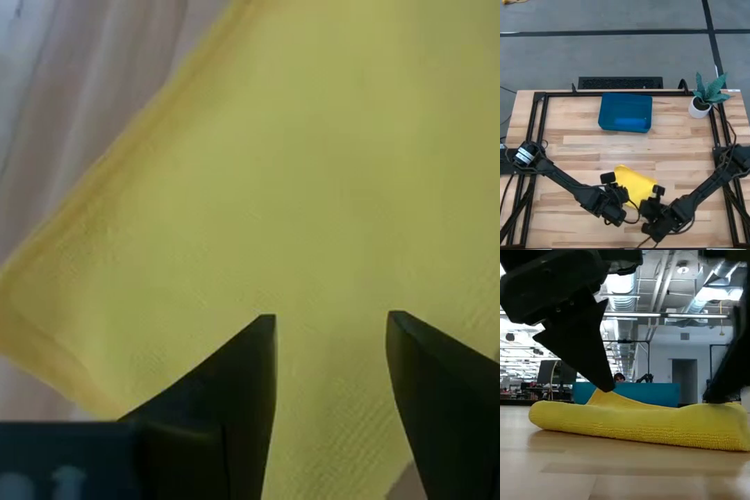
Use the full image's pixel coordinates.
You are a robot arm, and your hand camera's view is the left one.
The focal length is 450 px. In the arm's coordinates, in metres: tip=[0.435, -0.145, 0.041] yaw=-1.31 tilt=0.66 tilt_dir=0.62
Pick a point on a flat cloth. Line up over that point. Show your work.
Flat cloth: at (328, 346)
Going straight down, the gripper lands at: (351, 343)
Error right in the picture ≈ -0.007 m
Error up in the picture ≈ 0.000 m
Picture right, in the arm's axes = (cos(yaw), sin(yaw)) = (cos(-1.31), sin(-1.31)) = (0.258, -0.966)
Picture up, in the arm's axes = (-sin(yaw), cos(yaw)) = (0.966, 0.258)
Move = error right * picture right + error up * picture up = -0.007 * (0.258, -0.966) + 0.000 * (0.966, 0.258) = (-0.002, 0.007) m
Target = tip + move = (0.435, -0.145) + (-0.002, 0.007) = (0.433, -0.138) m
Length of the move = sqrt((-0.002)^2 + 0.007^2) = 0.007 m
Lined up before the move (within 0.02 m)? 0.007 < 0.02, so yes
